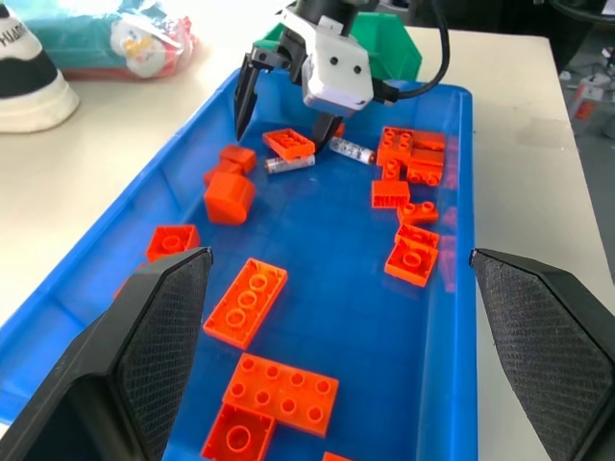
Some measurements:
Suppose a lens blur is added that grows stronger with distance from the camera. Which of the orange block at 295,396 or the battery at 357,153 would be more blurred?

The battery

With y measured upward from the image's bottom edge, is the y of the battery at 357,153 less than the y of the orange block at 295,396?

No

Compared with the battery at 357,153, does the orange block at 295,396 need the focus ring turned more toward infinity?

No

